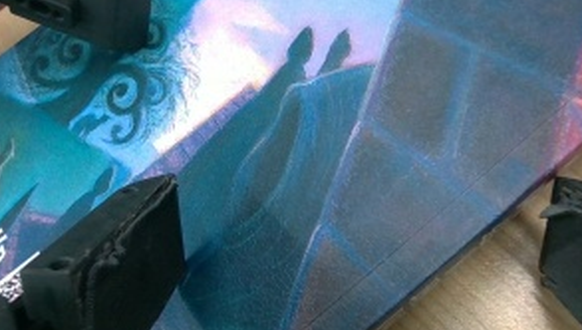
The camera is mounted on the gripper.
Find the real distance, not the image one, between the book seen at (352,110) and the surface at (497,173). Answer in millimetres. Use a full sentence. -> In the real scene, the book seen at (352,110) and the surface at (497,173) are separated by 35 mm, point to point.
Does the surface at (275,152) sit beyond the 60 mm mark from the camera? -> Yes
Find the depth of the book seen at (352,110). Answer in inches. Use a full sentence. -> From where the picture was taken, the book seen at (352,110) is about 4.0 in away.
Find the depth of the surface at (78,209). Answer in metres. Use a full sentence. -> Along the camera's viewing axis, the surface at (78,209) is 0.133 m out.
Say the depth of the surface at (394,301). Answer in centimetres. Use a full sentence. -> Looking through the camera, the surface at (394,301) is about 8.3 cm away.
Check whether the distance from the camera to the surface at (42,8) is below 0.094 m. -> No
